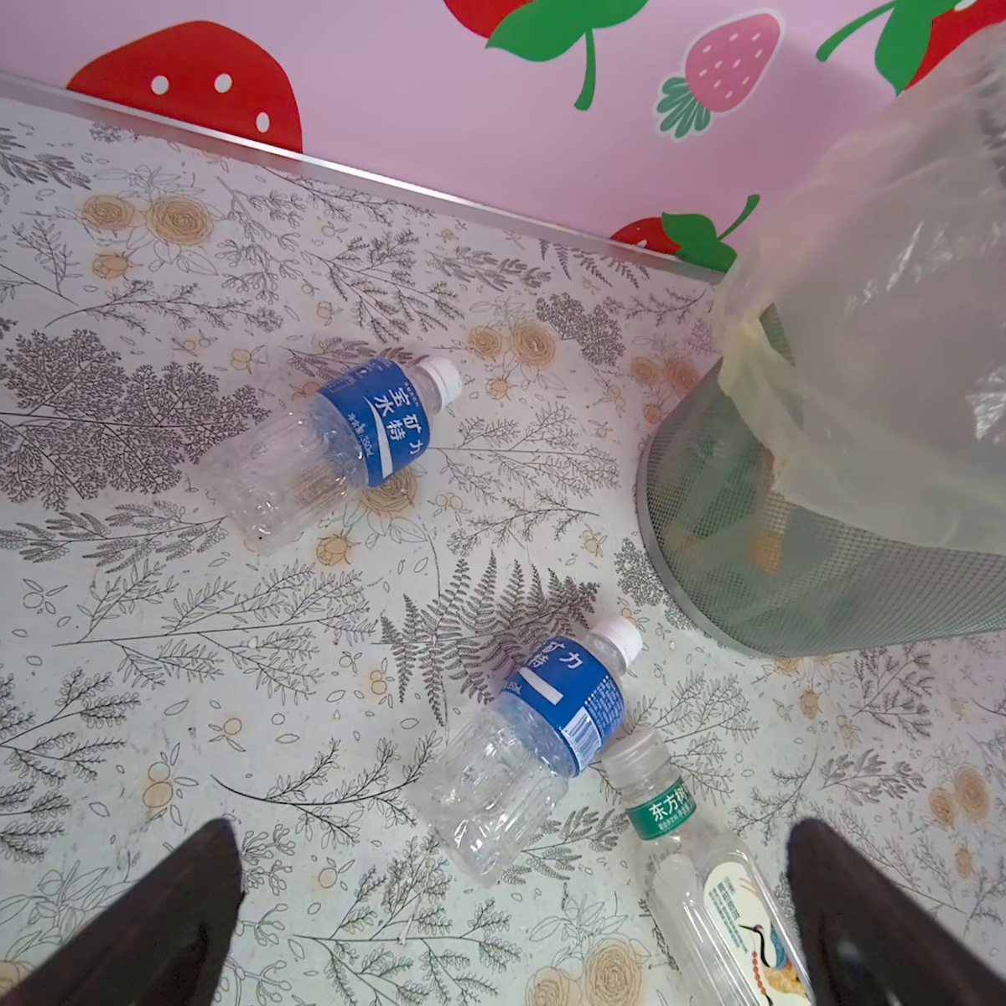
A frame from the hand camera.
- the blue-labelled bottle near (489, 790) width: 6 centimeters
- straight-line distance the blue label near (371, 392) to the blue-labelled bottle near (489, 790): 22 centimeters
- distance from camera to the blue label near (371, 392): 32 centimeters
